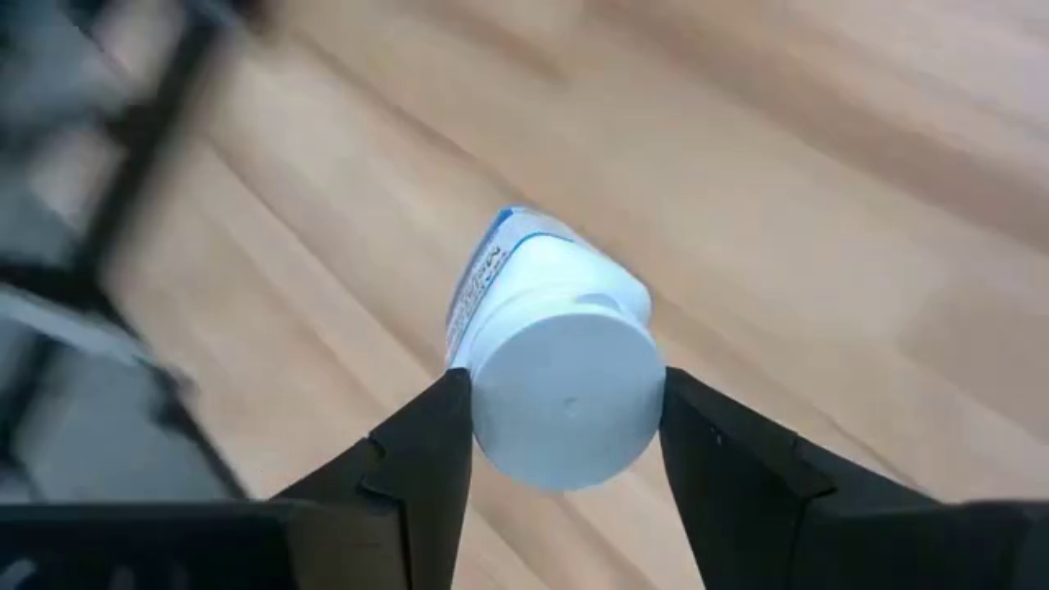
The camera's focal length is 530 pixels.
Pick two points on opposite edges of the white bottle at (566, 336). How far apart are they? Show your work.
Physical span ≈ 5.2 cm
Edges: (491, 460), (613, 262)
Apparent span = sqrt((613 - 491)^2 + (460 - 262)^2) = 233 px
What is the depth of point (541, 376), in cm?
10.0
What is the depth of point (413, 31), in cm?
41.8
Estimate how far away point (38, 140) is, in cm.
63.5
